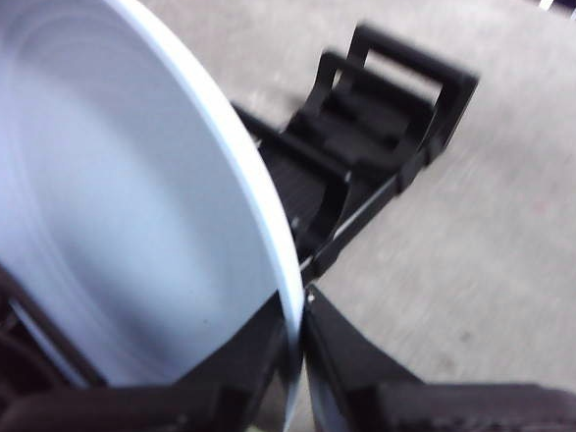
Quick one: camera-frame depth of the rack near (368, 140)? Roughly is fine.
~37 cm
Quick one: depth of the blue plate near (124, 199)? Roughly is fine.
~16 cm
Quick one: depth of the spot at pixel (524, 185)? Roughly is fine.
~39 cm
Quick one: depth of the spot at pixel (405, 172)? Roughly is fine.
~36 cm
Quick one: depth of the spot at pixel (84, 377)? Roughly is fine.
~20 cm
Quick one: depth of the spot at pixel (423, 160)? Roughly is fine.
~38 cm
